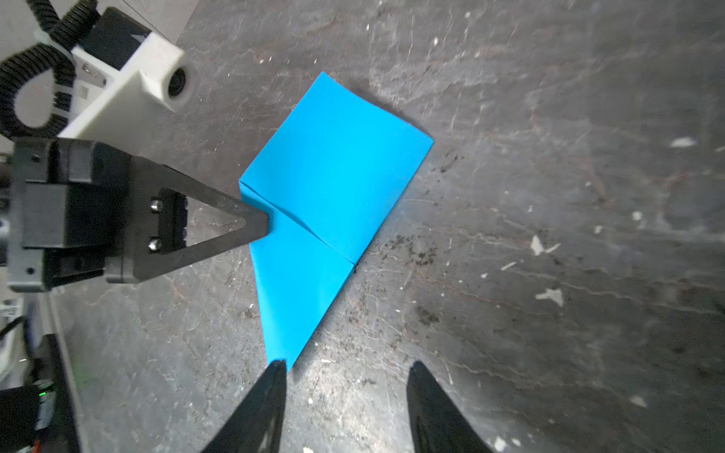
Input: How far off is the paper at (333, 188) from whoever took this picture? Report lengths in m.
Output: Roughly 0.180 m from the viewpoint.
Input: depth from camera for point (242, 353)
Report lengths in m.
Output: I'd say 0.207 m.
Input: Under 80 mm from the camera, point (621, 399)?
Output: no
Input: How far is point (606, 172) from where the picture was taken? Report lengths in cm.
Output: Estimated at 13.0 cm.
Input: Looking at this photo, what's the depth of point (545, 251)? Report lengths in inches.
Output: Close to 5.3 in.
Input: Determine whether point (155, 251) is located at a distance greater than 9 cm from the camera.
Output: yes
